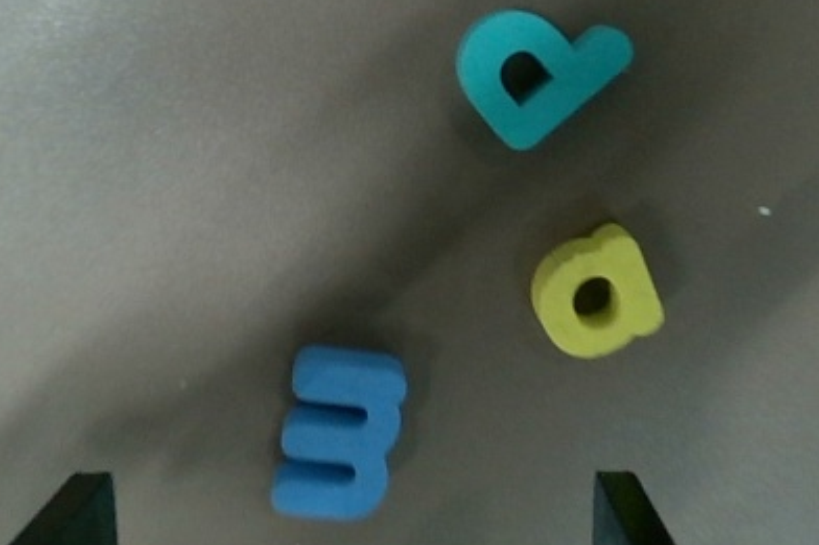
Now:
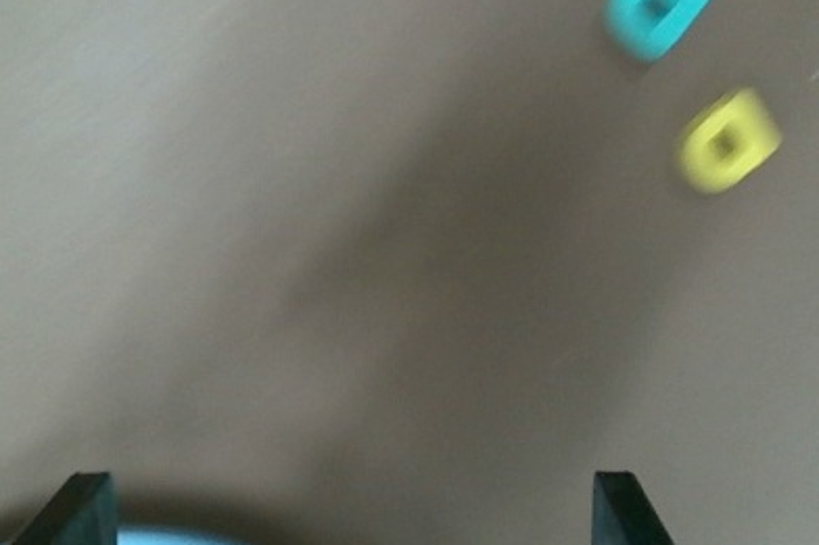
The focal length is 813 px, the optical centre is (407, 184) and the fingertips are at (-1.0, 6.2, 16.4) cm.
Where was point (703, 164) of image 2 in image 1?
[566, 317]
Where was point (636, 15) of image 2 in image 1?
[495, 79]
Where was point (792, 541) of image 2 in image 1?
out of view
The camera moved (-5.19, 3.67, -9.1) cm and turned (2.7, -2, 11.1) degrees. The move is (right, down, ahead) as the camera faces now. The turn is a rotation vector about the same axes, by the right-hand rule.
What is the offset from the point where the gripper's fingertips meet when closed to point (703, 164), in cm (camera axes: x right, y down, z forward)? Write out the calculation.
Same point in image 1: (566, 317)
Lens distortion: small
Without the rotation = (566, 317) rotated by (-2.7, 2, -11.1) degrees = (624, 321)
Disparity in y = 321 - 164 = 157 px
Pixels from centre = 321 - 184 = 137 px
Depth = (focal length · move down - pixels from centre · move ahead) / disparity = (813 · 3.67 - 137 · (-9.1)) / 157 = (2983.71 - (-1246.7)) / 157 = 4230.41 / 157 = 26.9 cm
Right of the camera = (x - centre x) · depth / focal length = (703 - 407) · 26.9 / 813 = 9.8 cm
Down from the camera = (y - centre y) · depth / focal length = (164 - 184) · 26.9 / 813 = -0.7 cm
From the fingertips = (right, down, depth) - fingertips = (9.8, -0.7, 26.9) - (-1.0, 6.2, 16.4) = (10.8, -6.9, 10.5) cm
Would closing now pinch that exact spot? no
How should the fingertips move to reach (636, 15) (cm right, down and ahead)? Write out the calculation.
Same point in image 1: (495, 79)
Lens distortion: small
Without the rotation = (495, 79) rotated by (-2.7, 2, -11.1) degrees = (505, 100)
Disparity in x = 505 - 636 = -131 px
Pixels from centre = 505 - 407 = 98 px
Depth = (focal length · move right - pixels from centre · move ahead) / disparity = (813 · (-5.19) - 98 · (-9.1)) / (-131) = (-4219.47 - (-891.8)) / (-131) = -3327.67 / (-131) = 25.4 cm
Right of the camera = (x - centre x) · depth / focal length = (636 - 407) · 25.4 / 813 = 7.2 cm
Down from the camera = (y - centre y) · depth / focal length = (15 - 184) · 25.4 / 813 = -5.3 cm
From the fingertips = (right, down, depth) - fingertips = (7.2, -5.3, 25.4) - (-1.0, 6.2, 16.4) = (8.2, -11.5, 9.0) cm
Would closing now pinch that exact spot? no
